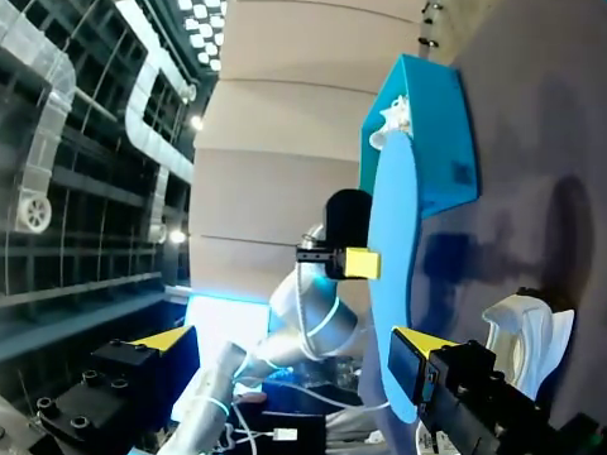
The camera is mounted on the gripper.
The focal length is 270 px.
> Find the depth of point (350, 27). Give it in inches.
71.6 in
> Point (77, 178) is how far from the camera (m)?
3.009 m
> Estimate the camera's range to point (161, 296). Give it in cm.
511.6 cm
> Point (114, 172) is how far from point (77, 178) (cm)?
89.5 cm
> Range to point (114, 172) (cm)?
386.7 cm
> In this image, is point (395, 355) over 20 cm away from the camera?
No
